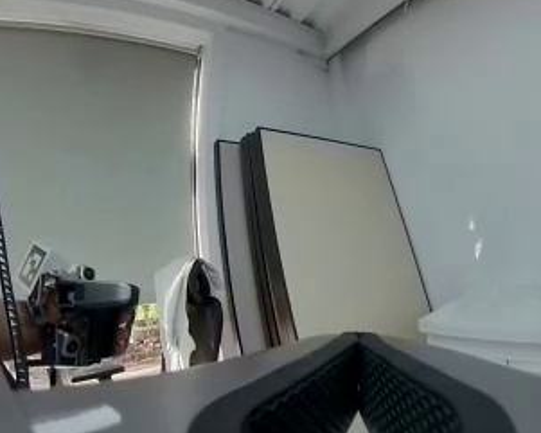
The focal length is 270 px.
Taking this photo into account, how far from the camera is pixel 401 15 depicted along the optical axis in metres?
1.543

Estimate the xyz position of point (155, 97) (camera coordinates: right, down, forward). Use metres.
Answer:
(-0.806, -0.767, 1.801)

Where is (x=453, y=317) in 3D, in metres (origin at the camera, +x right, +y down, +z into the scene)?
(0.748, 0.455, 0.943)

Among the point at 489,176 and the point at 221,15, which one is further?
the point at 221,15

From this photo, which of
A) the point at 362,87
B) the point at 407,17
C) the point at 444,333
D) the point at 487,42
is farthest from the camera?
the point at 362,87

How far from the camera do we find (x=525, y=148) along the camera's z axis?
0.902 meters

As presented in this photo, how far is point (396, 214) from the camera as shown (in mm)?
1612

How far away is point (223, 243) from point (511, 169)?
1576mm

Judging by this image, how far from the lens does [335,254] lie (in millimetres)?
1319

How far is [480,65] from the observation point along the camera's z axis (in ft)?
3.526

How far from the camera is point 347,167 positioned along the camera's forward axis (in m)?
1.565

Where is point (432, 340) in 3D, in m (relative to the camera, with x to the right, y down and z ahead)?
(0.639, 0.543, 0.946)

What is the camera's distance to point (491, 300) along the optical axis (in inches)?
39.03

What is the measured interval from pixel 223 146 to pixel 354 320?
1201mm

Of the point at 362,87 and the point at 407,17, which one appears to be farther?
the point at 362,87

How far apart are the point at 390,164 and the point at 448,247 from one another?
0.696 m

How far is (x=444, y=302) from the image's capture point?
4.439 ft

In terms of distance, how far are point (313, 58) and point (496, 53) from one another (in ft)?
5.061

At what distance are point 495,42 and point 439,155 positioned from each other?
75.9 cm

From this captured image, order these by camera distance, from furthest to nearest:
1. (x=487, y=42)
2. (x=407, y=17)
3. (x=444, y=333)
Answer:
(x=407, y=17), (x=487, y=42), (x=444, y=333)

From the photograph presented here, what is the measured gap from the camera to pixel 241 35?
1.896 m

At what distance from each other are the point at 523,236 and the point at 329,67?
2.087 m

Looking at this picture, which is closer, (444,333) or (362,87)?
(444,333)
